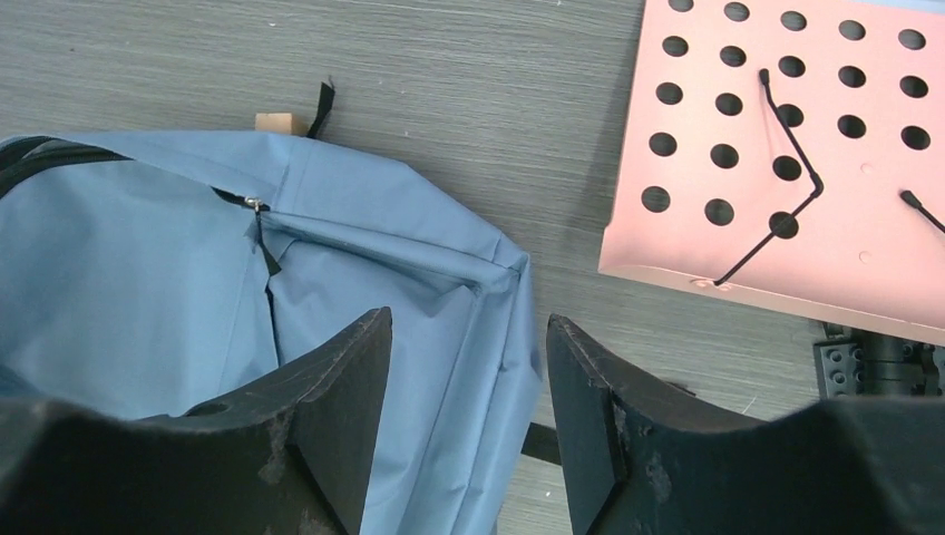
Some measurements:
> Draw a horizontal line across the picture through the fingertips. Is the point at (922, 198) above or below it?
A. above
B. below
A
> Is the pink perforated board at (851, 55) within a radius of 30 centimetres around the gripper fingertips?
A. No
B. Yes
A
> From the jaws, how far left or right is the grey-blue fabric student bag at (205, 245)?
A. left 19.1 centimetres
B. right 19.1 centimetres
A
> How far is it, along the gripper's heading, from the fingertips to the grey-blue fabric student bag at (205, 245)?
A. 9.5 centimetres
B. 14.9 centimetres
B
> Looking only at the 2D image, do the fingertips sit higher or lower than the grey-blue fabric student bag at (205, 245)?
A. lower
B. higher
A
